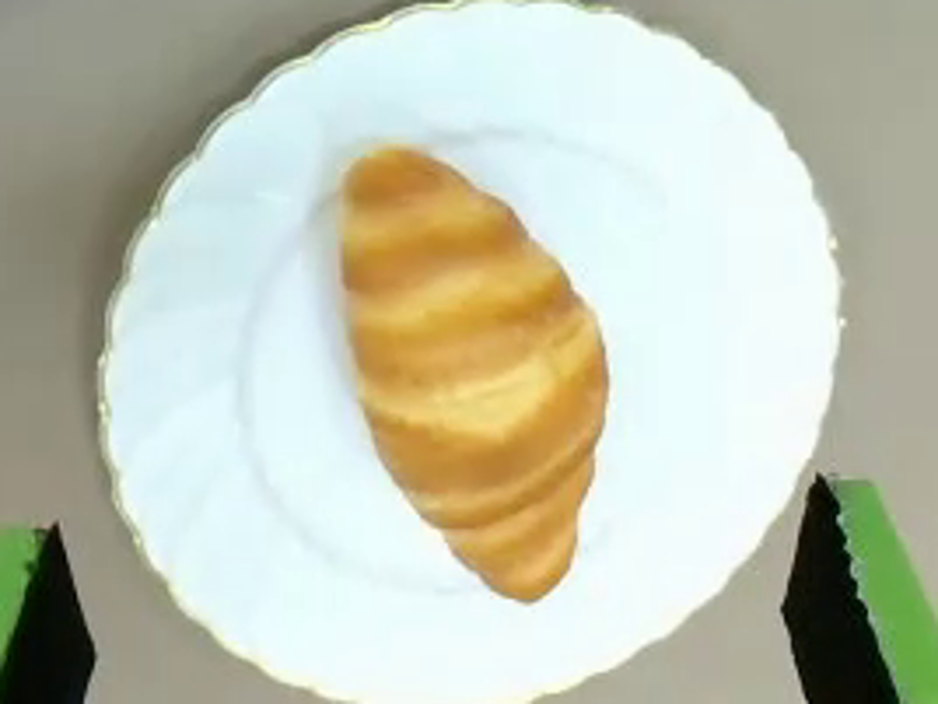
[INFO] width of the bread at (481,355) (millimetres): 66
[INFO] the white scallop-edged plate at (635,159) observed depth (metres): 0.353
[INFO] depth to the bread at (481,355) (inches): 12.8
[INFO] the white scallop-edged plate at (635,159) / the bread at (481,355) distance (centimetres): 7.5
